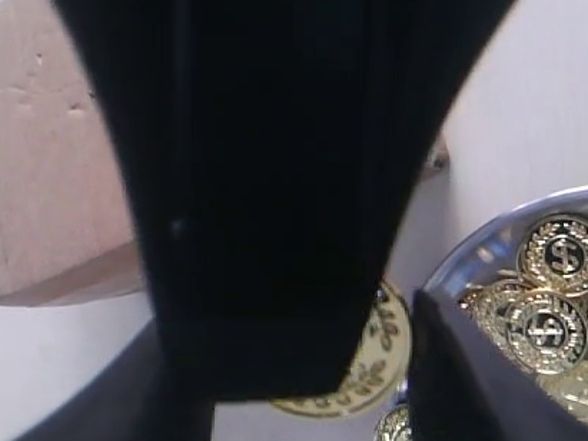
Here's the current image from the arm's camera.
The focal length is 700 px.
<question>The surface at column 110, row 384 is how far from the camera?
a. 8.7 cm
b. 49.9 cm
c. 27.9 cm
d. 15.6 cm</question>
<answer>a</answer>
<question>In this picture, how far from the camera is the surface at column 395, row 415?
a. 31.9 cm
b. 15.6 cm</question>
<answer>a</answer>
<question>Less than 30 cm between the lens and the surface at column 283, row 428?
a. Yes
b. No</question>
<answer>b</answer>
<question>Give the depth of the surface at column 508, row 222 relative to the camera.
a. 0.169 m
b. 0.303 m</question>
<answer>b</answer>
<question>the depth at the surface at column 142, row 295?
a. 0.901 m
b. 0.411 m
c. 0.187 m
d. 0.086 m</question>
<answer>b</answer>
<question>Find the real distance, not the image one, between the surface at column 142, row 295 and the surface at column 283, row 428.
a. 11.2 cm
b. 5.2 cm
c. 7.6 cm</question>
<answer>a</answer>
